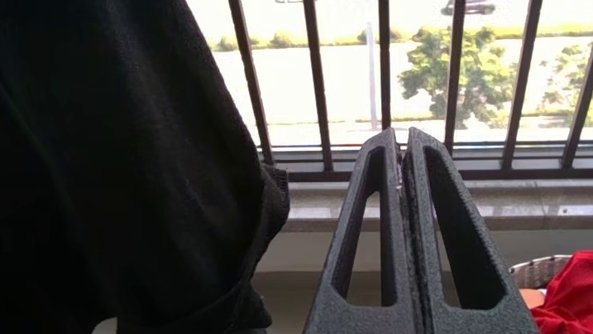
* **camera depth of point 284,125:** 116 cm
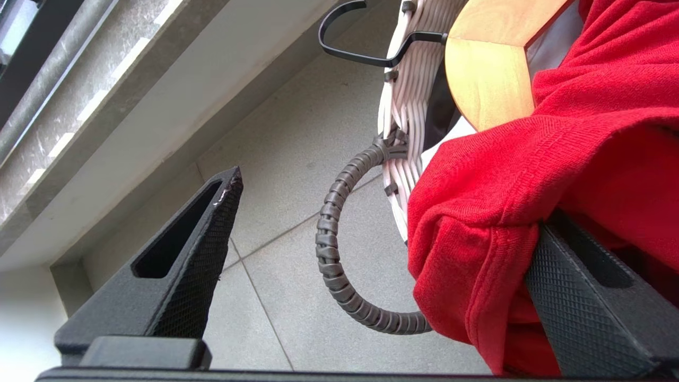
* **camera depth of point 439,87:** 26 cm
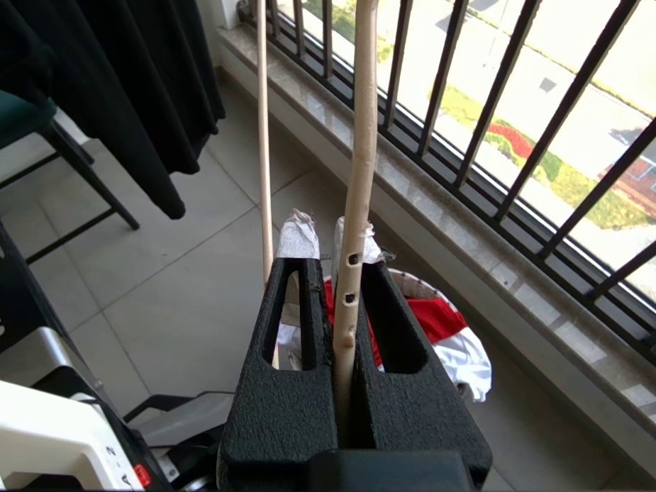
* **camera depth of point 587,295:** 101 cm
